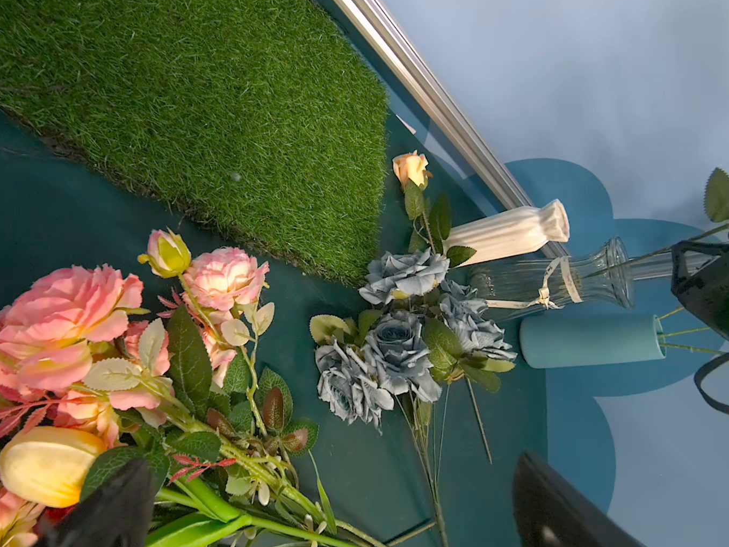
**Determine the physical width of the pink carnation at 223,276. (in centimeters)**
5.2

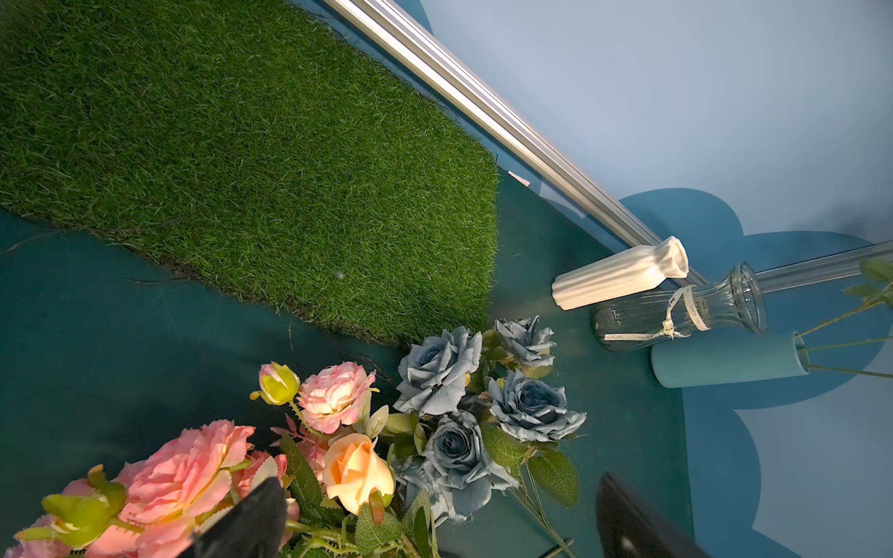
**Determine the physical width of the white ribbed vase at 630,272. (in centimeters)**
5.6

